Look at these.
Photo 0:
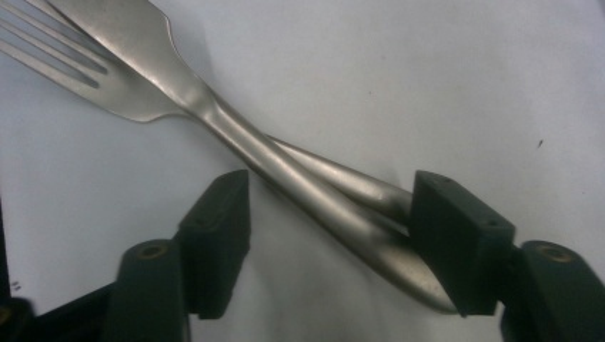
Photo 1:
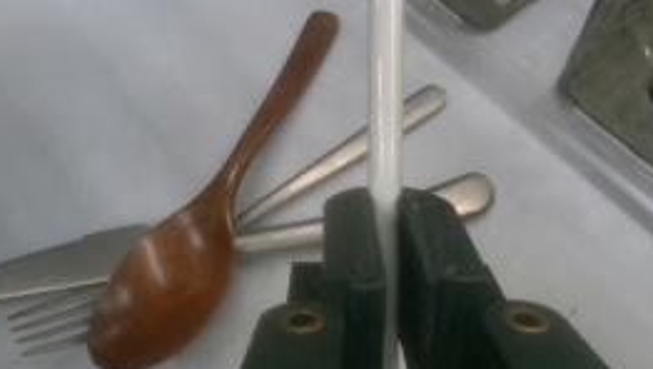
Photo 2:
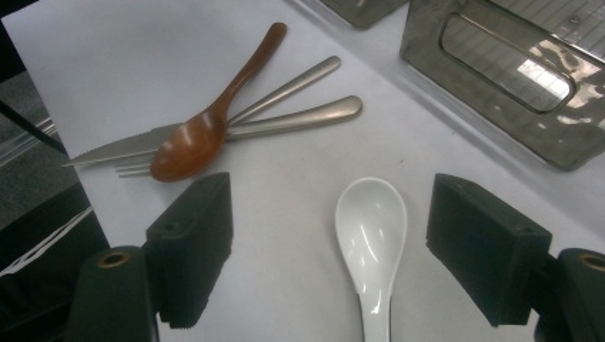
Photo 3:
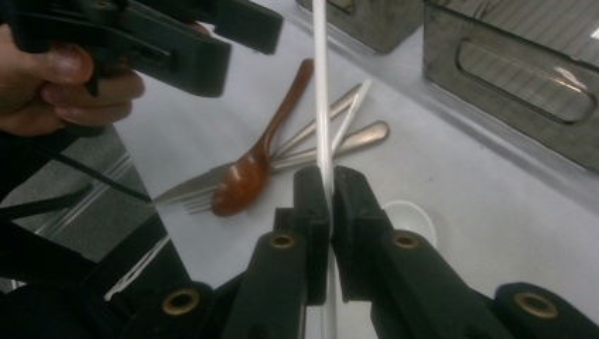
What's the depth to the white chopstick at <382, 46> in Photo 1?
8.7 cm.

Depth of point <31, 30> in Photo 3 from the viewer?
11.2 cm.

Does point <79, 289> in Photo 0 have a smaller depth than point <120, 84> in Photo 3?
Yes.

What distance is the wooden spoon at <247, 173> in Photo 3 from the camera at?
25.3 cm.

